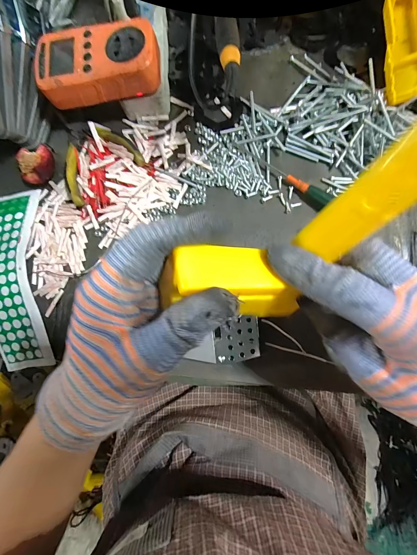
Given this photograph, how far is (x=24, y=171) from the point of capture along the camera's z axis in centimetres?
31.2

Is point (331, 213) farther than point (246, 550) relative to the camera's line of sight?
No

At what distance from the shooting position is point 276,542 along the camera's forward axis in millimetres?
181

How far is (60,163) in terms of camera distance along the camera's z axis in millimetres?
332

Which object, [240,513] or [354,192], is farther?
[240,513]

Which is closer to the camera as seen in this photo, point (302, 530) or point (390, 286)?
point (390, 286)

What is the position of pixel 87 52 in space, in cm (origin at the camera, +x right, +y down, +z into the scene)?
(-12.5, -23.3, 27.2)

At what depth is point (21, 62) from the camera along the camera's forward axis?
28.1 centimetres

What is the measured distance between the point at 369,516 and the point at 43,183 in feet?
4.487

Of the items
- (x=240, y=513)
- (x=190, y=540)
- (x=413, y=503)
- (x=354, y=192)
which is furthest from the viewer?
(x=413, y=503)

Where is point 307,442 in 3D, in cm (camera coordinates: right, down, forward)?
(12.7, 21.3, 33.8)

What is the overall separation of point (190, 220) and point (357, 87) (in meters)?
0.303

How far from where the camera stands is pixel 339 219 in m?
0.129

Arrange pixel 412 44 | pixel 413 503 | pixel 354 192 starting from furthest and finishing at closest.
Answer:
pixel 413 503, pixel 412 44, pixel 354 192

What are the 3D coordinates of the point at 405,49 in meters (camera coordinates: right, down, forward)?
(0.212, -0.246, 0.283)

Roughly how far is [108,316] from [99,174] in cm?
24.5

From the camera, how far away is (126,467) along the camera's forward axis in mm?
333

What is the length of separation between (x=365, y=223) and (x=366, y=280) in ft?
0.094

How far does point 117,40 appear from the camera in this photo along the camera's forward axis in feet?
0.884

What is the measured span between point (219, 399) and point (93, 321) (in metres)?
0.310

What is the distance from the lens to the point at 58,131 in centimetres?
34.3

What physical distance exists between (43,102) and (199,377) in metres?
0.372

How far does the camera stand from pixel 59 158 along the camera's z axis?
33.2 cm
